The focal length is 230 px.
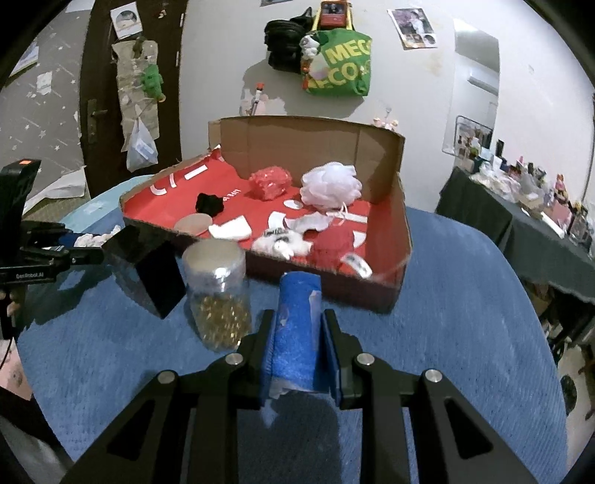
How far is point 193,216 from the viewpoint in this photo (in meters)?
0.293

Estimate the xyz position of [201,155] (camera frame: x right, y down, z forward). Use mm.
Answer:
(-184, -195, 374)

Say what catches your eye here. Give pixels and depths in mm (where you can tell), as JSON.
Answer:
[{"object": "rolled blue cloth", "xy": [296, 327], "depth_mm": 105}, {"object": "white mesh puff", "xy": [331, 184]}, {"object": "red puff", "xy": [269, 182], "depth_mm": 343}]

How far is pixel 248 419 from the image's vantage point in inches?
4.63

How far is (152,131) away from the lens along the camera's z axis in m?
1.085

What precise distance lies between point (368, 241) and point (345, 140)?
0.621 feet

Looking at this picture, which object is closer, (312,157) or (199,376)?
(199,376)

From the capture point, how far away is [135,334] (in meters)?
0.155

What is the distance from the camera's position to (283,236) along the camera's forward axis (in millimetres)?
260

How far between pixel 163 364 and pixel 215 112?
1.550m

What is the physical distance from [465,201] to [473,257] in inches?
29.19

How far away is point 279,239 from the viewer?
25.6 centimetres

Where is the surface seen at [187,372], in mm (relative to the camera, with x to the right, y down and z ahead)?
(-81, 84, 139)

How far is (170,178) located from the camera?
32.1cm

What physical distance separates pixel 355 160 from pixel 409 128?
91.7 cm

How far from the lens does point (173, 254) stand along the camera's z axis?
0.564ft

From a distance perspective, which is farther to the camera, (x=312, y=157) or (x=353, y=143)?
(x=312, y=157)

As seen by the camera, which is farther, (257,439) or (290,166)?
(290,166)
